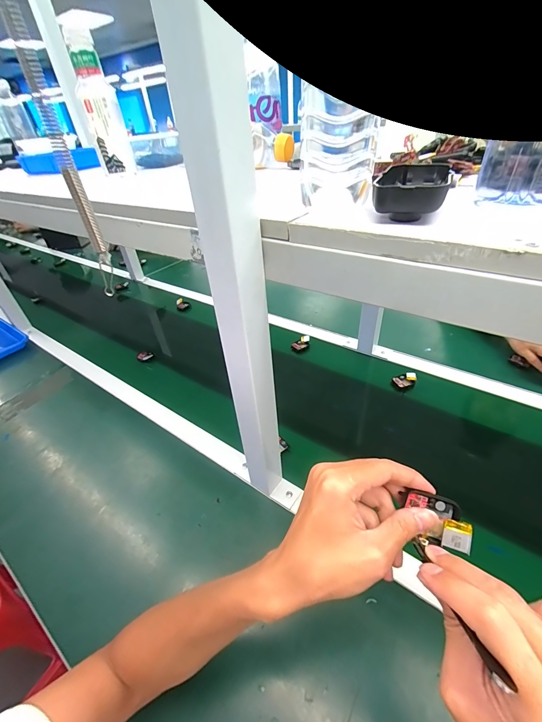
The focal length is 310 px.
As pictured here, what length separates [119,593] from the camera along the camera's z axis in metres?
0.421

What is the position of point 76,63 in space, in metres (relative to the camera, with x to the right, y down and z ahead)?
(-0.314, -0.481, 0.500)

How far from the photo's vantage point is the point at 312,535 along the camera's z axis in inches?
8.85

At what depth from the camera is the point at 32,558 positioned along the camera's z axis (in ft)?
1.510

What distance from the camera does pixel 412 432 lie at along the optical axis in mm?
850

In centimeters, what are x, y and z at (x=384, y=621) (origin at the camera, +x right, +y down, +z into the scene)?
(13.9, 32.0, 38.0)

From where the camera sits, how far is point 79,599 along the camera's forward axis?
0.415m

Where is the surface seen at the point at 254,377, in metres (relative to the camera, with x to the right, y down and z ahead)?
(-0.019, 0.019, 0.355)

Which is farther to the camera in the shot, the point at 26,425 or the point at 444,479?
the point at 444,479

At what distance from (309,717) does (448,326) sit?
2.629 feet

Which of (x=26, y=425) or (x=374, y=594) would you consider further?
(x=26, y=425)

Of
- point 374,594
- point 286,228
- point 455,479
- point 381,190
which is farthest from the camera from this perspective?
point 455,479

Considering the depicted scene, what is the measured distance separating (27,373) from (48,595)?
56.7 cm

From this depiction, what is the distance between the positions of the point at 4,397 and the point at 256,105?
830mm

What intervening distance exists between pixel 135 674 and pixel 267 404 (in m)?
0.282

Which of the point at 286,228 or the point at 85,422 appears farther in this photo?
the point at 85,422

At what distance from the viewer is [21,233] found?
6.057ft

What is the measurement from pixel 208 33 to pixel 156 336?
4.146ft

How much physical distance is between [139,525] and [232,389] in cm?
28.7

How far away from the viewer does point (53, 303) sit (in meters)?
1.189

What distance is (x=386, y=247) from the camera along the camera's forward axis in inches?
8.99

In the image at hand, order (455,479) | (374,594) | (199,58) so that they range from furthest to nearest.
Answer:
1. (455,479)
2. (374,594)
3. (199,58)

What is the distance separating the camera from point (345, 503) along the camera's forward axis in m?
0.224
